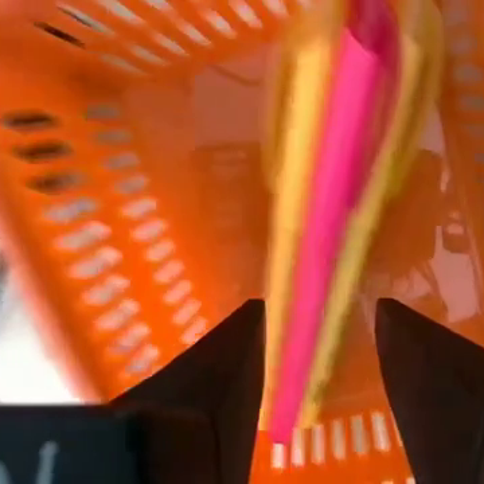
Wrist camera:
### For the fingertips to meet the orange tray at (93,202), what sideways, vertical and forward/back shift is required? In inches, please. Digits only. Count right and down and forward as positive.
-2.2, -1.2, 0.2

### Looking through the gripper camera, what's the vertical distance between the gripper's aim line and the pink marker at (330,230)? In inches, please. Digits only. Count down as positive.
-0.8

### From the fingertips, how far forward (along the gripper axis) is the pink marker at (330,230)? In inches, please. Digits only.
0.5

